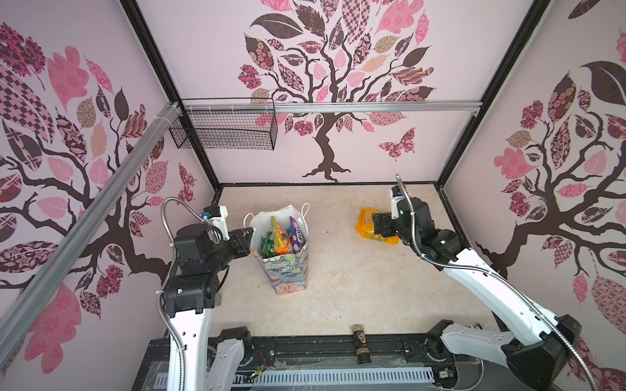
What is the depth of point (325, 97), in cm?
93.1
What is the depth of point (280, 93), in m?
0.916
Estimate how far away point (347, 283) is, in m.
0.904
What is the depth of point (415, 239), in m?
0.538
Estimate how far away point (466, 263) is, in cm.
47.9
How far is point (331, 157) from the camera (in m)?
1.168
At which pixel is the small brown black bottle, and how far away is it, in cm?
(359, 334), 75.7 cm
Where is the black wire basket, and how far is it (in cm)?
(208, 122), 95.6 cm
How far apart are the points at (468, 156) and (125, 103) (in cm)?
132.1
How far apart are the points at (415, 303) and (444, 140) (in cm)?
76.2
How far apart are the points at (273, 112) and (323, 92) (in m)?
0.209
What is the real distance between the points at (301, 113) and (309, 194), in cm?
39.1
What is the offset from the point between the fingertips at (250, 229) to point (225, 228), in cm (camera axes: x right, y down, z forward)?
-3.0, -1.4, -10.4
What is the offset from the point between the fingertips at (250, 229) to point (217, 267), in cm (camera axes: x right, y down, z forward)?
-2.8, 6.9, -15.7
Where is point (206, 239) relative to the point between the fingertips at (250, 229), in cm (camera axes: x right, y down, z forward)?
-3.4, 0.1, -19.2
